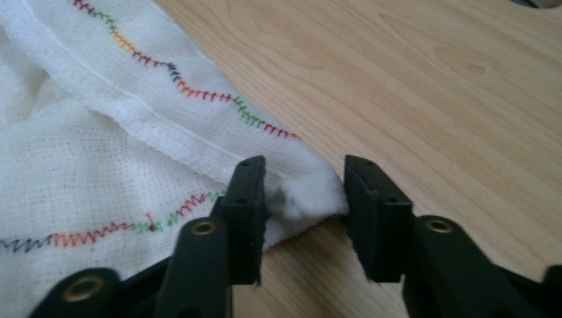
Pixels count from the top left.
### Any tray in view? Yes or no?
No.

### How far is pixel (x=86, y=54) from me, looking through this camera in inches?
4.6

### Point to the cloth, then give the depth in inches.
(x=100, y=151), 3.9 inches

